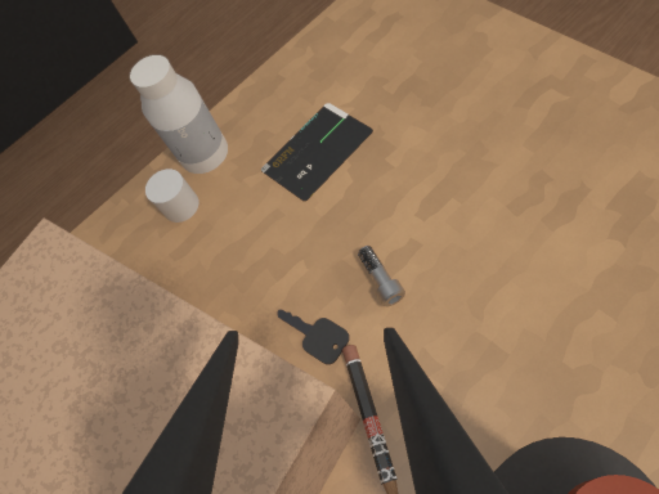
<question>Robot, how far forward along the tool axis is the bolt located at (381, 278) from your fingertips? [cm] Digits only.</question>
<answer>19.4</answer>
<question>By how much should the gripper move forward to bring its tips level with the card located at (317, 151)? [cm] Digits only.</question>
<answer>30.2</answer>
<question>Estimate the vertical offset, in the tool frame, from the end-effector axis to the box located at (129, 376). [cm] Digits only. Count up as positive.</question>
<answer>-8.2</answer>
<question>Could you work out how far sideways the hand needs to shift to line up with the box located at (129, 376)? [cm] Digits only. Use signs: + is right.</question>
<answer>-9.8</answer>
<question>What planar nudge makes the fingers point straight at the card located at (317, 151)? [cm] Digits only. Use signs: + is right and up.</question>
<answer>[0.7, 0.4]</answer>
